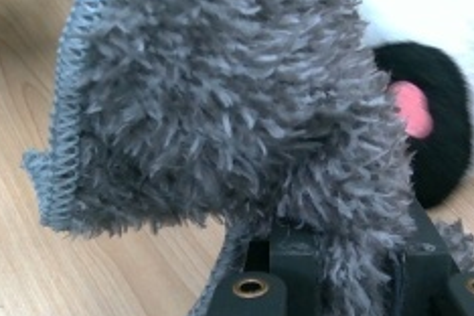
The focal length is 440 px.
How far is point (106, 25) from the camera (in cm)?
7.5
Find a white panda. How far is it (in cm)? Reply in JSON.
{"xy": [468, 11], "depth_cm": 14.9}
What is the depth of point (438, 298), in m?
0.075
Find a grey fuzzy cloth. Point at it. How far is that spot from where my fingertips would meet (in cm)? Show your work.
Where the fingertips would meet: pixel (339, 217), depth ≈ 11.2 cm
Grey fuzzy cloth: pixel (225, 122), depth ≈ 8.2 cm
Ahead = object depth − fingertip depth = 8.2 − 11.2 = -3.0 cm
Right of the fingertips ≈ -2.3 cm
Down from the fingertips ≈ -1.9 cm
Total distance = √(ahead² + right² + down²) = √((-3.0)² + (-2.3)² + (-1.9)²) = 4.2 cm
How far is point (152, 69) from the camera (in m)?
0.079
